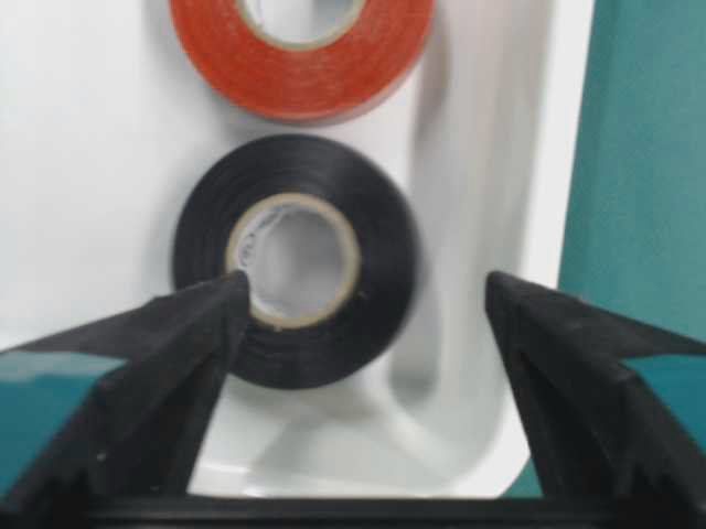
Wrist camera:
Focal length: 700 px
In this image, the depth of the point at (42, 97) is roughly 22 centimeters.
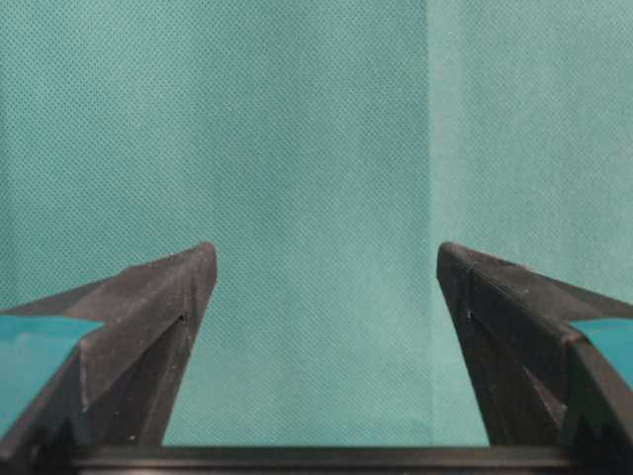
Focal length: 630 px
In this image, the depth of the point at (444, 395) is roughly 23 centimeters.
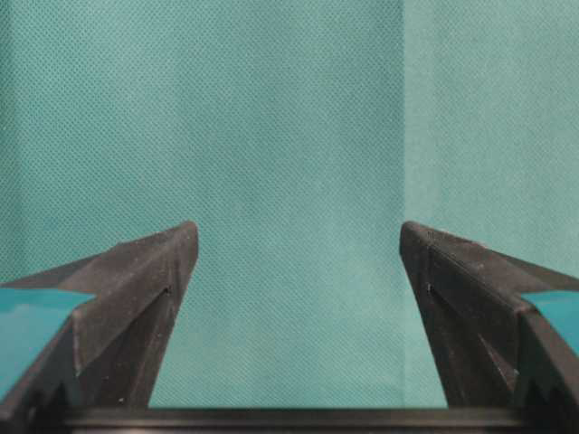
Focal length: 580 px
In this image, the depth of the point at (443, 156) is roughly 22 centimeters.
